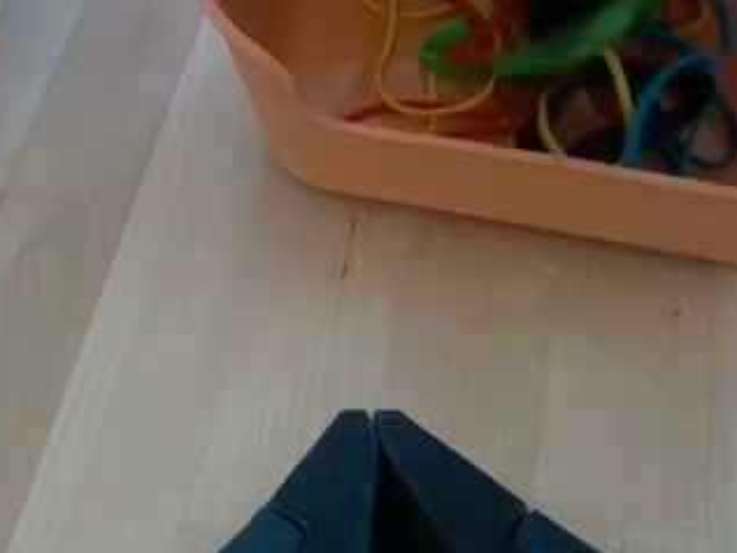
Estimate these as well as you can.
When pixel <10, 19> and pixel <56, 414> are compared by distance to the camera, the closer is pixel <56, 414>.
From the lens, pixel <459, 282> is about 9.5 inches away.
Measured from the camera, the closer of pixel <61, 503> and pixel <203, 263> is pixel <61, 503>.
Between pixel <521, 108> and pixel <668, 424>, the one lying at greater depth is pixel <521, 108>.
